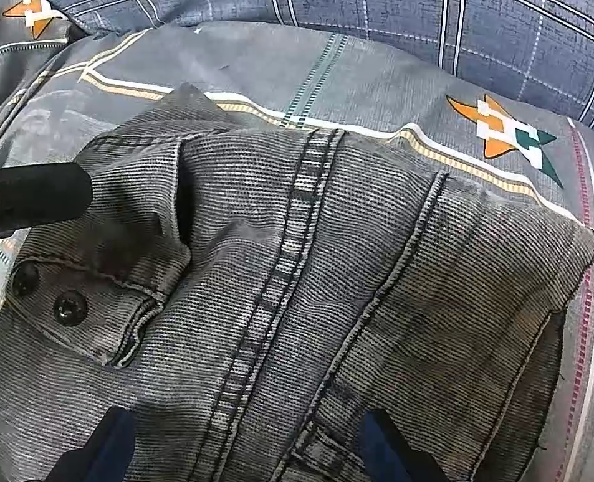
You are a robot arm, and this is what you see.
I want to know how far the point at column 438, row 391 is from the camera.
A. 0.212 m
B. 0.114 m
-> B. 0.114 m
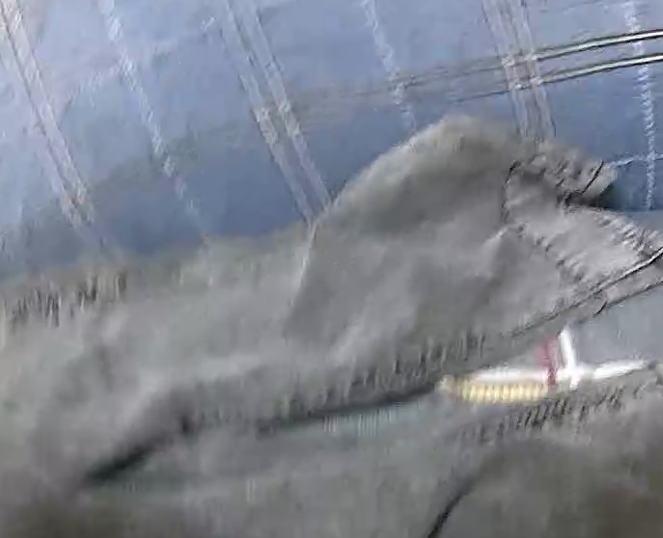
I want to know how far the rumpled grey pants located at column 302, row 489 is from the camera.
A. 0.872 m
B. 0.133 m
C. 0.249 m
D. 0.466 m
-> C. 0.249 m
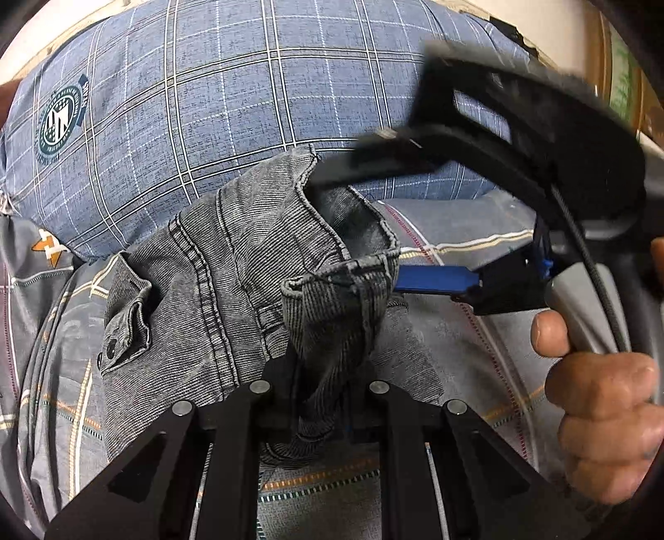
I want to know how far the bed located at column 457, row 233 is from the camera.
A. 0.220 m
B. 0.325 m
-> B. 0.325 m
